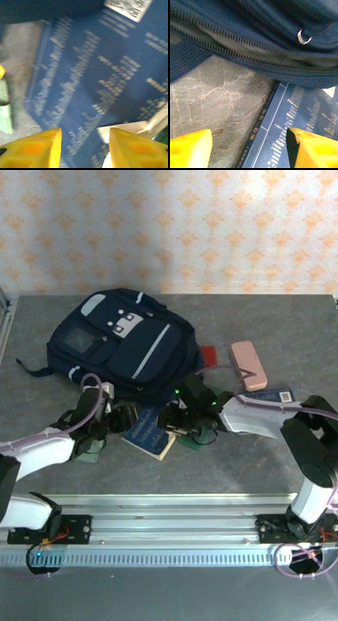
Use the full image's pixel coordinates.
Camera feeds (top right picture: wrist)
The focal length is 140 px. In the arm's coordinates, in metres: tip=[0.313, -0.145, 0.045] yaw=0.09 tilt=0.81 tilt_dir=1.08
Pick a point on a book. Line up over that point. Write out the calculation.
Book: pixel (304, 115)
Spot straight below the gripper: (229, 130)
Gap right in the image ~ 0.082 m
Gap up in the image ~ 0.011 m
Image right, in the arm's axes = (cos(yaw), sin(yaw)) = (cos(0.09), sin(0.09)) = (0.996, 0.090)
Image up, in the arm's axes = (-sin(yaw), cos(yaw)) = (-0.090, 0.996)
Move = gap right * image right + gap up * image up = 0.082 * (0.996, 0.090) + 0.011 * (-0.090, 0.996) = (0.081, 0.018) m
Target = tip + move = (0.313, -0.145) + (0.081, 0.018) = (0.394, -0.127) m
Distance to move = sqrt(0.081**2 + 0.018**2) = 0.083 m
Lined up before the move (within 0.02 m)? 0.083 >= 0.02, so no
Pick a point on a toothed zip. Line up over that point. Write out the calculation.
Toothed zip: pixel (241, 42)
Spot straight below the gripper: (229, 130)
Gap right in the image ~ -0.011 m, ignoring height (the point only appears right of the landing spot because of the viewpoint)
Gap up in the image ~ 0.060 m
Image right, in the arm's axes = (cos(yaw), sin(yaw)) = (cos(0.09), sin(0.09)) = (0.996, 0.090)
Image up, in the arm's axes = (-sin(yaw), cos(yaw)) = (-0.090, 0.996)
Move = gap right * image right + gap up * image up = -0.011 * (0.996, 0.090) + 0.060 * (-0.090, 0.996) = (-0.016, 0.059) m
Target = tip + move = (0.313, -0.145) + (-0.016, 0.059) = (0.297, -0.086) m
Distance to move = sqrt((-0.016)**2 + 0.059**2) = 0.061 m
Lined up before the move (within 0.02 m)? 0.061 >= 0.02, so no
